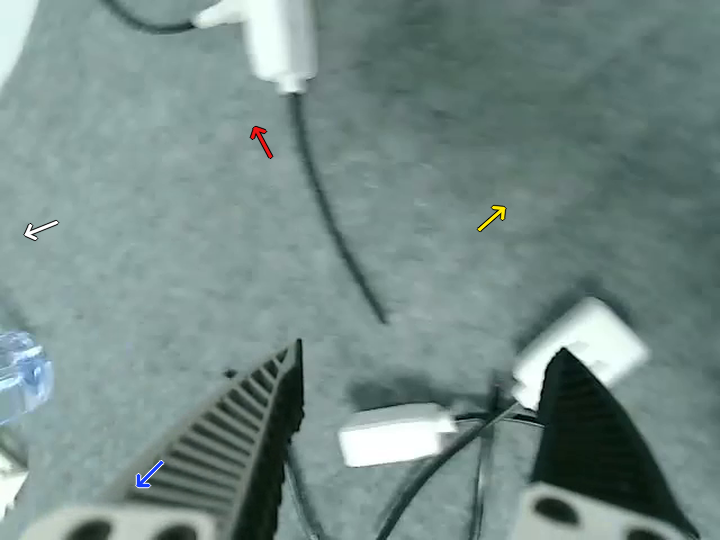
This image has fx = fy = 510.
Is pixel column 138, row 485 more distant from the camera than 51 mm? yes
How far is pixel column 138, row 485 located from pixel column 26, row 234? around 356 mm
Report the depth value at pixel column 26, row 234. around 368 mm
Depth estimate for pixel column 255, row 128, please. around 292 mm
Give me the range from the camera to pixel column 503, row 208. around 251 mm
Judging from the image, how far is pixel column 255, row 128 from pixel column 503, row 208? around 146 mm
